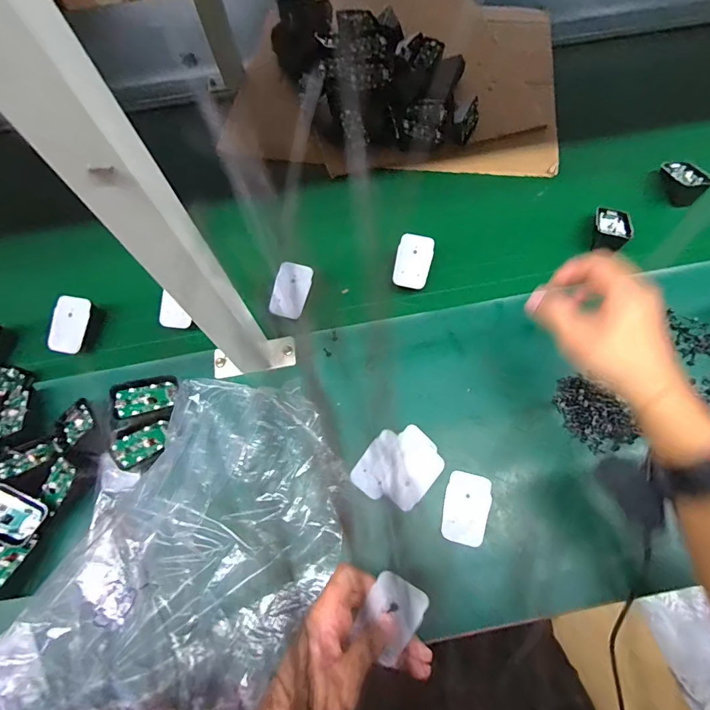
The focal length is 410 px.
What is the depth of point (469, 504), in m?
0.426
